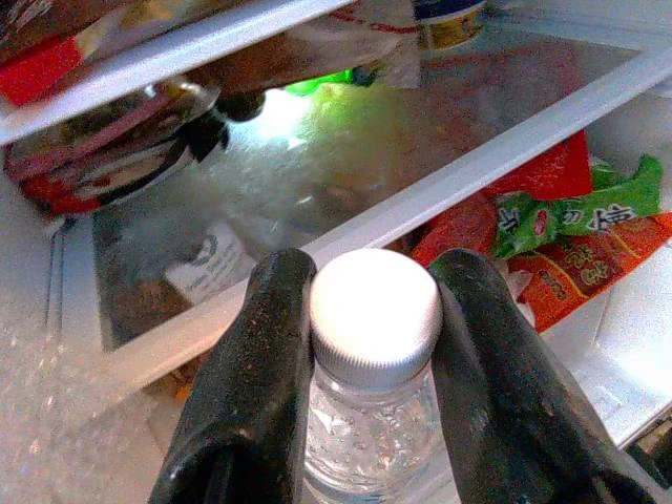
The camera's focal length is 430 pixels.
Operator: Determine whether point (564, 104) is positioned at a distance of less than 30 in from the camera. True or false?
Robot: true
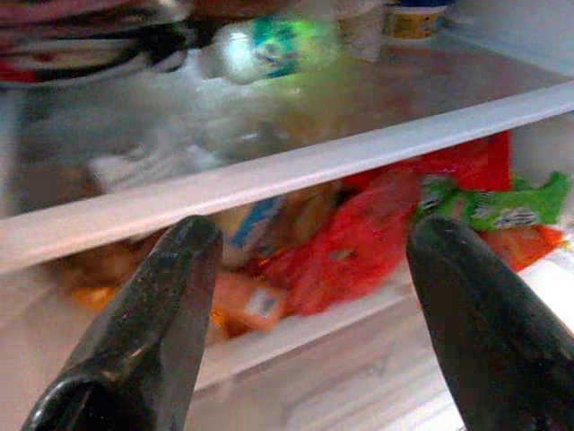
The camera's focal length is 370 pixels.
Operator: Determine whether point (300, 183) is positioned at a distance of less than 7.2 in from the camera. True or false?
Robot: false
